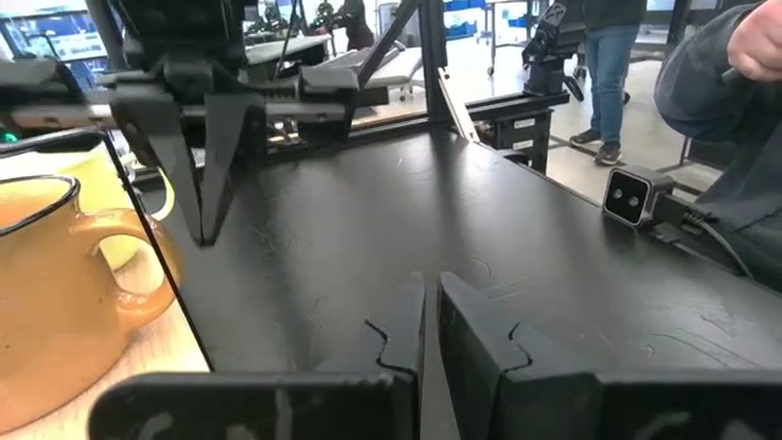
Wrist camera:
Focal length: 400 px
Seen from my wrist camera, is the orange-brown mug at (71,317) above or below my line, and how far? [cm] Round it. Answer in JSON. Positive means down.
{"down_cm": 6}
Camera view: the orange-brown mug at (71,317) left or right of the gripper? Answer in JSON.
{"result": "left"}
How far to the left or right of where the gripper is pointing is the yellow mug at (86,165)? [cm] Round it. Answer in JSON. Count left as positive.
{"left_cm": 24}
Project the fingertip-to-yellow mug at (86,165) vector onto the approach axis: how long is it? [cm] Round it. Answer in JSON.
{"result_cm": 19}
Please estimate how far the orange-brown mug at (71,317) lies ahead of the gripper tips along its pointing axis. [cm] Round it. Answer in JSON.
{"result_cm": 7}
